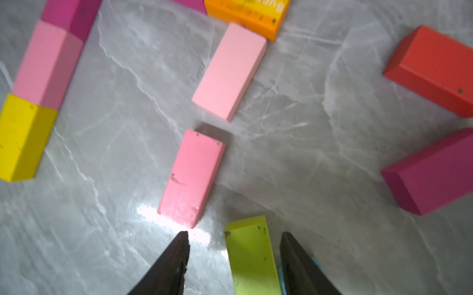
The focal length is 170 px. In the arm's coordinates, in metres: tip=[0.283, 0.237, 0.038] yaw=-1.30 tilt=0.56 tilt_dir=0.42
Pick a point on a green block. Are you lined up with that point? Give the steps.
Green block: at (252, 255)
Where the gripper would land: (238, 230)
Offset right in the image ≈ 0.010 m
Offset up in the image ≈ -0.014 m
Image right, in the arm's axes = (cos(yaw), sin(yaw)) = (cos(-1.30), sin(-1.30)) = (0.267, -0.964)
Image up, in the arm's axes = (-sin(yaw), cos(yaw)) = (0.964, 0.267)
Move = offset right × image right + offset up × image up = 0.010 × (0.267, -0.964) + (-0.014) × (0.964, 0.267) = (-0.011, -0.013) m
Goal = tip + move = (0.283, 0.237) + (-0.011, -0.013) = (0.272, 0.224) m
Distance to move = √((-0.011)² + (-0.013)²) = 0.017 m
Lined up (within 0.02 m)? 0.017 < 0.02, so yes
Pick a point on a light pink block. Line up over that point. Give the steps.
Light pink block: at (229, 70)
Where the gripper would land: (238, 230)
Offset right in the image ≈ -0.006 m
Offset up in the image ≈ 0.102 m
Image right, in the arm's axes = (cos(yaw), sin(yaw)) = (cos(-1.30), sin(-1.30)) = (0.267, -0.964)
Image up, in the arm's axes = (-sin(yaw), cos(yaw)) = (0.964, 0.267)
Move = offset right × image right + offset up × image up = -0.006 × (0.267, -0.964) + 0.102 × (0.964, 0.267) = (0.097, 0.033) m
Goal = tip + move = (0.283, 0.237) + (0.097, 0.033) = (0.380, 0.270) m
Distance to move = √(0.097² + 0.033²) = 0.102 m
Lined up already (within 0.02 m)? 0.102 ≥ 0.02, so no
